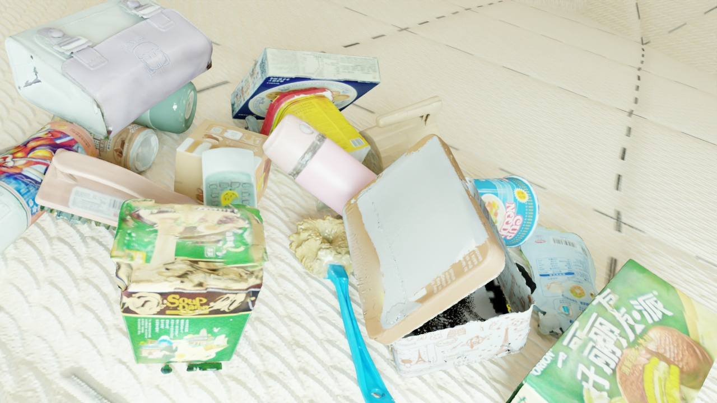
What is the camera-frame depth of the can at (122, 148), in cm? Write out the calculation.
Edges: (94, 143), (159, 143)
True size across the line of sight ≈ 8.1 cm
Size in the image = 159 − 94 = 65 px
Focal length ≈ 510 px
Depth = focal length × true size ÷ size in the image = 510 × 8.1 ÷ 65 = 63.6 cm
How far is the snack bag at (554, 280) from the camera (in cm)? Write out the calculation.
Edges: (539, 226), (564, 331)
True size across the line of sight ≈ 13.3 cm
Size in the image = √((564 − 539)² + (331 − 226)²) = 108 px
Depth = focal length × true size ÷ size in the image = 510 × 13.3 ÷ 108 = 62.8 cm
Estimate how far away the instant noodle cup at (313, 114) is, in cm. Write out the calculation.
Edges: (264, 119), (370, 149)
True size across the line of sight ≈ 15.5 cm
Size in the image = √((370 − 264)² + (149 − 119)²) = 110 px
Depth = focal length × true size ÷ size in the image = 510 × 15.5 ÷ 110 = 71.9 cm
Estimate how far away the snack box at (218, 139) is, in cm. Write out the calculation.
Edges: (175, 160), (271, 160)
True size across the line of sight ≈ 11.7 cm
Size in the image = 271 − 175 = 96 px
Depth = focal length × true size ÷ size in the image = 510 × 11.7 ÷ 96 = 62.2 cm
